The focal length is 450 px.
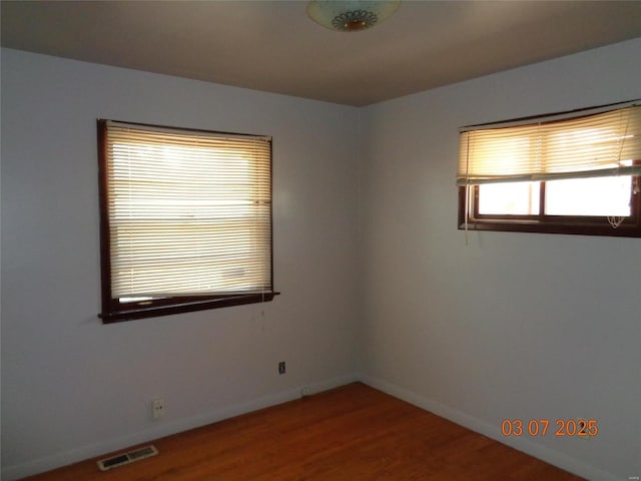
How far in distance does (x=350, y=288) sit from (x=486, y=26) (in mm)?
2496

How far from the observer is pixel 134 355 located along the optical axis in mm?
3035

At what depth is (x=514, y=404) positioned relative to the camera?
3031 millimetres

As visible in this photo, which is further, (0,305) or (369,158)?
(369,158)

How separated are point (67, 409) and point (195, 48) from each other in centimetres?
232

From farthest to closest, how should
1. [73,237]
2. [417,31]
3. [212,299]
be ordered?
[212,299]
[73,237]
[417,31]

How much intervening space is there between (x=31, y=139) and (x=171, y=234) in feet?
3.25

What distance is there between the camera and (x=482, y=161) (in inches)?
124

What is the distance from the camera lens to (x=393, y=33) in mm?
2314

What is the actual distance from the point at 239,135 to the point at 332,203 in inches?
40.7

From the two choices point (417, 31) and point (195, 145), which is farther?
point (195, 145)

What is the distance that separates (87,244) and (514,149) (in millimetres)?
2812

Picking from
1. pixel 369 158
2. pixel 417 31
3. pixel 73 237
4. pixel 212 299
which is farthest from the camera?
pixel 369 158

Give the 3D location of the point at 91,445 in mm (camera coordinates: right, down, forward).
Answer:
(-1467, 1313, 2885)

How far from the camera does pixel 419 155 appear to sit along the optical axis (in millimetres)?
3600

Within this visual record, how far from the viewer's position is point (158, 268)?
10.1 feet

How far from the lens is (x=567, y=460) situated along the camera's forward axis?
9.02 feet

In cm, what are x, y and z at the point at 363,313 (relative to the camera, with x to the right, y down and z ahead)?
(40, 68, 420)

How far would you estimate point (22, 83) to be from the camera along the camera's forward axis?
2.60 m

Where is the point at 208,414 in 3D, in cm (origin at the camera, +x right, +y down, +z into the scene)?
(-83, 130, 336)

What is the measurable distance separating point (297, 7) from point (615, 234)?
2084 millimetres

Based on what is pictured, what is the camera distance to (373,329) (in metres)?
4.10
